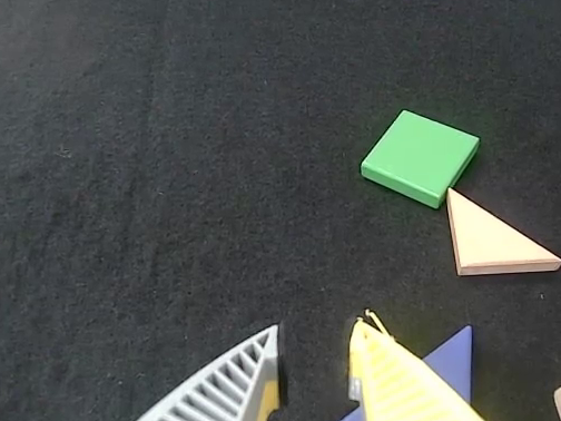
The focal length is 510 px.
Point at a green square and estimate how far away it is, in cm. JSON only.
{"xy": [420, 157], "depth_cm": 20.3}
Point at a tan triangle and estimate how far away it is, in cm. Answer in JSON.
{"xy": [490, 246], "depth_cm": 18.0}
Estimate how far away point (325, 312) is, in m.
0.182
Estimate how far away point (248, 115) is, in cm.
23.5
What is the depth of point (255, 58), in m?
0.254
